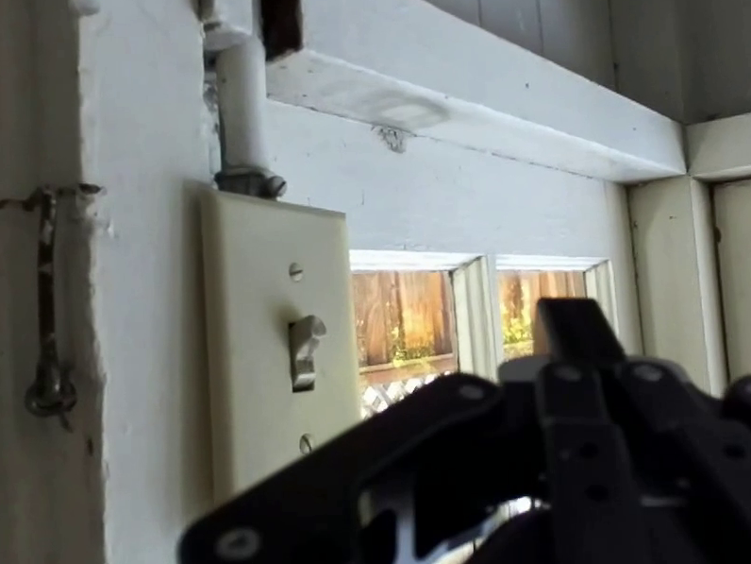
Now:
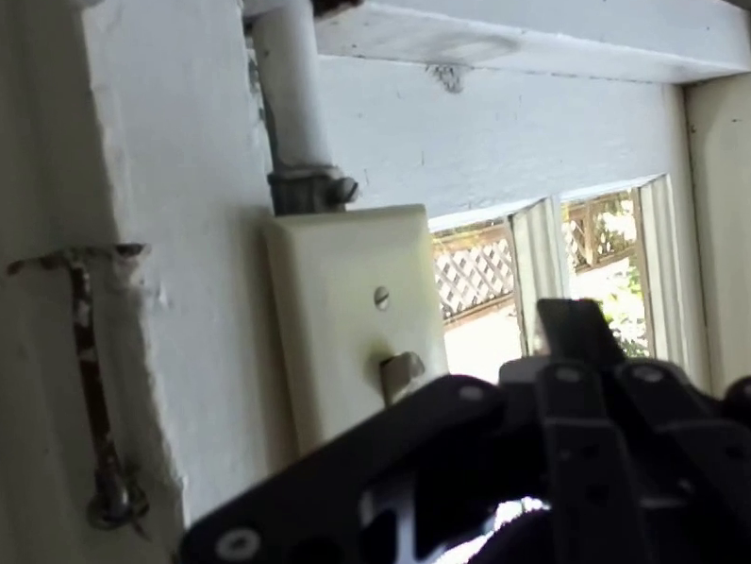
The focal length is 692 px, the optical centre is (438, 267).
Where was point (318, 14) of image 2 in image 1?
[269, 58]
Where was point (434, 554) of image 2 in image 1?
moved
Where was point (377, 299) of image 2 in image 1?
[292, 271]
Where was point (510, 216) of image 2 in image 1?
[450, 272]
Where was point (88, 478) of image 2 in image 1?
[31, 376]
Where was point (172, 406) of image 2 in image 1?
[106, 314]
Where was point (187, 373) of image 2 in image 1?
[122, 292]
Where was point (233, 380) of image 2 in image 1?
[160, 308]
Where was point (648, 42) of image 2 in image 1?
[572, 129]
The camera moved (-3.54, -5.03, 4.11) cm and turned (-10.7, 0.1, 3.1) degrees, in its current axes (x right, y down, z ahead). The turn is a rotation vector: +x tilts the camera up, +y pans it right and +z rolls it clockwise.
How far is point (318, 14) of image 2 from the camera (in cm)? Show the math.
Match in image 1: (269, 58)
Lens distortion: small
With the camera's turn undone = (269, 58) rotated by (10.7, -0.1, -3.1) degrees = (239, -83)
Shift in y = -83 - 14 = -97 px
Pixels from centre = -83 - 267 = -350 px
Depth = (focal length * move down - pixels from centre * move ahead) / shift = (692 * (-5.03) - (-350) * 4.11) / (-97) = (-3480.76 - (-1438.5)) / (-97) = -2042.26 / (-97) = 21.1 cm
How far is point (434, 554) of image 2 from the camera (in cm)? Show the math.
Match in image 1: it moved, so can't triangulate
Depth by eye: about 11.4 cm
